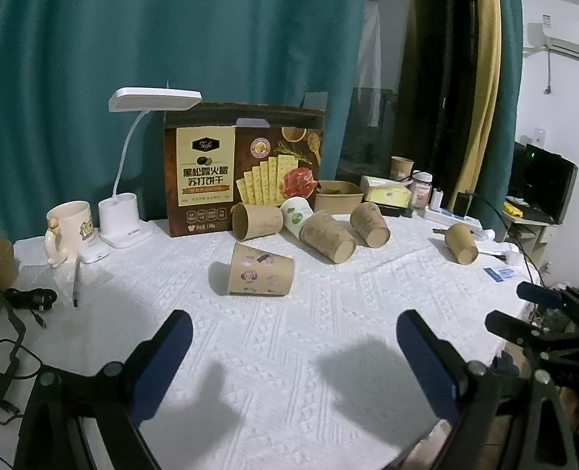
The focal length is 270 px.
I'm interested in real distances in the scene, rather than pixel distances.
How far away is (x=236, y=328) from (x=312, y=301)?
11.9 centimetres

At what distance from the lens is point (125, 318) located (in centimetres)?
28.9

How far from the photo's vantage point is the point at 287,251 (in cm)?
49.3

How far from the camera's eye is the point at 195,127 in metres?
0.43

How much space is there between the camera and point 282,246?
1.671 feet

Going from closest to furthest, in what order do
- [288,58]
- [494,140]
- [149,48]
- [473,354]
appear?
[473,354] → [149,48] → [288,58] → [494,140]

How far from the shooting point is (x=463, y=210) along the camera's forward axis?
2.220ft

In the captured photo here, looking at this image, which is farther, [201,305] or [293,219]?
[293,219]

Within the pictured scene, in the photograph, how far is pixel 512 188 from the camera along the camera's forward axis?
4.289 ft

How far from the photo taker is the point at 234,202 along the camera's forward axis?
52.6 centimetres

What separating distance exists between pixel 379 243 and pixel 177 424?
0.48 meters

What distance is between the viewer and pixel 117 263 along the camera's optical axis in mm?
391

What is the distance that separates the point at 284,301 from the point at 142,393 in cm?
31.1

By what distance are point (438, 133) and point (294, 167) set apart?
95.6cm

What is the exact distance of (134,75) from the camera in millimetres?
403

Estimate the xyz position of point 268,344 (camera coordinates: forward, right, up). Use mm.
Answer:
(296, -25, -130)

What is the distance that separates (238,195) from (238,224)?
0.06 m

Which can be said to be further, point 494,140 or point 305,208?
point 494,140

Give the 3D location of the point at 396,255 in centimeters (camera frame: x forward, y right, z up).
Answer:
(51.2, 21.9, -4.2)

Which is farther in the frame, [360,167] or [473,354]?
[360,167]

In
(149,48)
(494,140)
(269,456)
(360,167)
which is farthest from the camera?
(360,167)

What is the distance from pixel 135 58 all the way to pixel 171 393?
0.58 meters

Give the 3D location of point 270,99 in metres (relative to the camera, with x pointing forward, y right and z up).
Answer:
(0.601, -0.048, 0.339)
